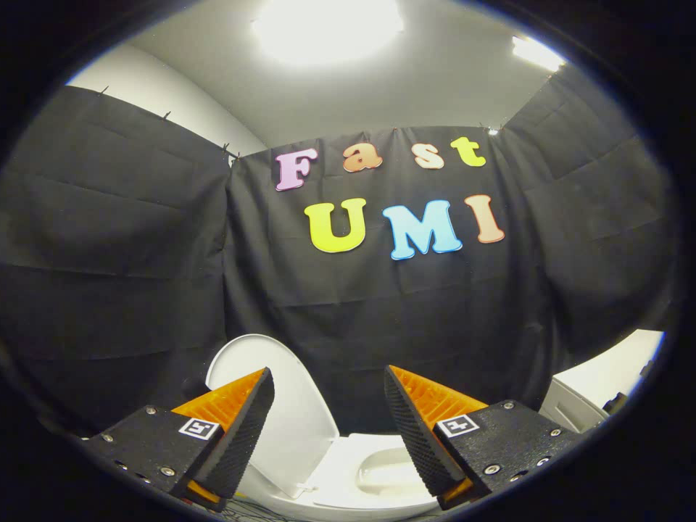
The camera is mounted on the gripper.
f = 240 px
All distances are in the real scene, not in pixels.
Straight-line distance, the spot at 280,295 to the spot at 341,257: 36 cm.
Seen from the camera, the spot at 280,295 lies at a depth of 110 cm.
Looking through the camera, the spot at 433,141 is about 119 cm away.
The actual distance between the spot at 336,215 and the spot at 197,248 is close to 72 cm.
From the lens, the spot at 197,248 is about 99 cm away.
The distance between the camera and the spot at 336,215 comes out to 116 cm.
